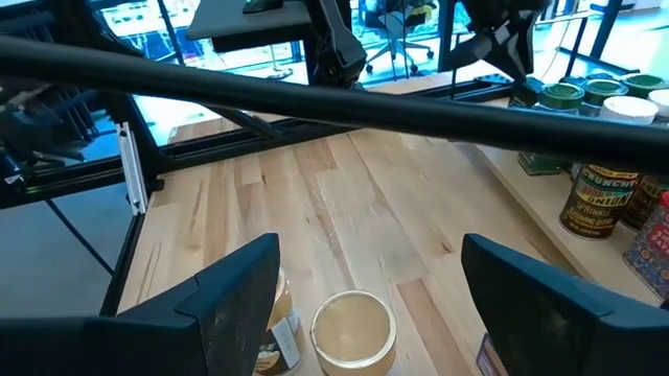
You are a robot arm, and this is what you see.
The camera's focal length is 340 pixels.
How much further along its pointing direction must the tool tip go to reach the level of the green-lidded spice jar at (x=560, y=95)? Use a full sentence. The approach depth from the fingertips to the green-lidded spice jar at (x=560, y=95) is about 301 millimetres.
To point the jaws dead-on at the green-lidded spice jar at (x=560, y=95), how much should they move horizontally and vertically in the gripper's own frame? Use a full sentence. Lining up the fingers on the green-lidded spice jar at (x=560, y=95) means moving them 239 millimetres right and 22 millimetres up.
